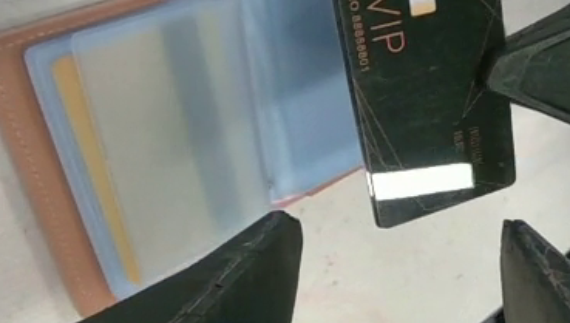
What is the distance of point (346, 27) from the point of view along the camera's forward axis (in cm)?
19.9

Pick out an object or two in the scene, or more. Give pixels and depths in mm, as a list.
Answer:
- glossy black VIP credit card [425, 84]: 208 mm

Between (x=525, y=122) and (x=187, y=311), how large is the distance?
0.349m

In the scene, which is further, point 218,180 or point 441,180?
point 218,180

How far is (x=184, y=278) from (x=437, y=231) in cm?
29.1

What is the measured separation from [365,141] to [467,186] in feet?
0.134

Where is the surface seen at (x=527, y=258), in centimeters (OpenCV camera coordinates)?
(4.1, 1.7, 10.8)

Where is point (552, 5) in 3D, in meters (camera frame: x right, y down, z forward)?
(0.158, -0.093, 0.374)

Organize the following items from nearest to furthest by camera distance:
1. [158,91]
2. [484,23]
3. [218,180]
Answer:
[484,23] → [158,91] → [218,180]

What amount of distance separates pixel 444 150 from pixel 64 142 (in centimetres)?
12.1

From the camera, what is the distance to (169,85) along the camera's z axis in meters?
0.240

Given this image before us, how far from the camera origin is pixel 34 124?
22.2 centimetres

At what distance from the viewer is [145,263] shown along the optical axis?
0.262 m

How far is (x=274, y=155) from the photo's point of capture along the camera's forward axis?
0.276m

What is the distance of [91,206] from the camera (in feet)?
0.795

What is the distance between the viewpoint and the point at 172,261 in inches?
10.58

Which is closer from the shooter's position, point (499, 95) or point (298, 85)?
point (499, 95)

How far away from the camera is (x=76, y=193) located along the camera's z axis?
237mm
